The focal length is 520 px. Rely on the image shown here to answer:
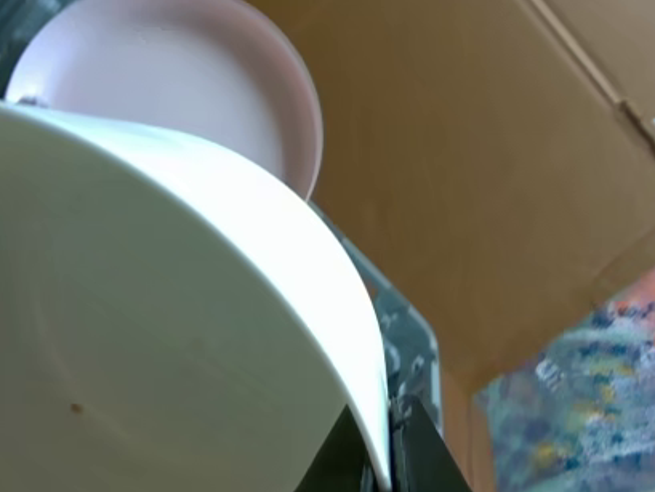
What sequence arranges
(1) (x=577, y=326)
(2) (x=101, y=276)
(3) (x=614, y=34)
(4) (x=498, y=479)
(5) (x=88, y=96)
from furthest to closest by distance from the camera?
(4) (x=498, y=479)
(1) (x=577, y=326)
(3) (x=614, y=34)
(5) (x=88, y=96)
(2) (x=101, y=276)

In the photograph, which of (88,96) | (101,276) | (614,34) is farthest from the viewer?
(614,34)

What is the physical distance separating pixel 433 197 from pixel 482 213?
7.7 cm

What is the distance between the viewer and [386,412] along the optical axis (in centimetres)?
8.6

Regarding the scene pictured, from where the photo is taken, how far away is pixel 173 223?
11.5 cm

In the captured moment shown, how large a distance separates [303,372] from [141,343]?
41mm

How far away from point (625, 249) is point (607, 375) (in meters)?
0.20

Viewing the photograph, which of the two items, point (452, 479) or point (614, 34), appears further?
point (614, 34)

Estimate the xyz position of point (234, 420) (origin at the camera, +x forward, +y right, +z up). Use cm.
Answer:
(13.3, -2.3, -4.3)

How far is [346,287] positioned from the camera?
101 mm

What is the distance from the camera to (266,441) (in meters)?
0.13

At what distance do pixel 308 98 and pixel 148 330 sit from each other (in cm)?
23.3

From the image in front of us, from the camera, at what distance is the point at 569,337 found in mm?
763

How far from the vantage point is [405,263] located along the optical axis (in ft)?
2.60

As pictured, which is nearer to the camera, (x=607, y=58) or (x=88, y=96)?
(x=88, y=96)

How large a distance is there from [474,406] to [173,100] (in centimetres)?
66.9

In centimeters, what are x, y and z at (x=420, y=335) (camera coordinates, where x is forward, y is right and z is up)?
(50.2, 9.1, -8.7)

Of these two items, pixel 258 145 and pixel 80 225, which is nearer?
pixel 80 225

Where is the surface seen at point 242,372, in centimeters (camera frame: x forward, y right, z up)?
(12.7, -2.0, -3.0)

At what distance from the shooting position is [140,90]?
13.41 inches

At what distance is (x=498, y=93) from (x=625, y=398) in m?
0.50

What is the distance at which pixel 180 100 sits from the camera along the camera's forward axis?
0.34m

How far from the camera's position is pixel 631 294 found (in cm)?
72.7
